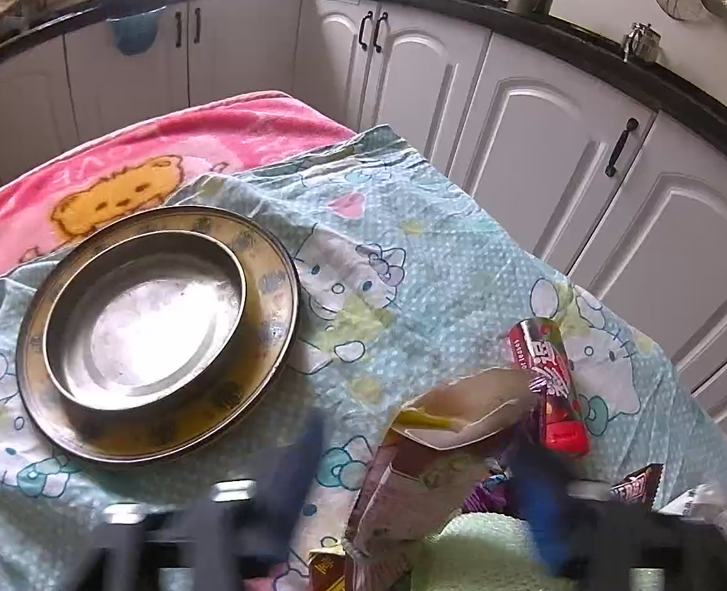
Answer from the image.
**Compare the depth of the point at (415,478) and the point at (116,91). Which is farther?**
The point at (116,91)

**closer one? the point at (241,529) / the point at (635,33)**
The point at (241,529)

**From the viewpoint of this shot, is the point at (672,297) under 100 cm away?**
Yes

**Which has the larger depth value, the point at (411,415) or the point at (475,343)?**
The point at (475,343)

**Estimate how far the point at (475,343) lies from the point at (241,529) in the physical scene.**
Around 19.9 cm

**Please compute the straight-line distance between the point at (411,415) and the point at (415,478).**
Around 1.8 cm

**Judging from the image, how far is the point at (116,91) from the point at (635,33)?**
Around 151.3 cm

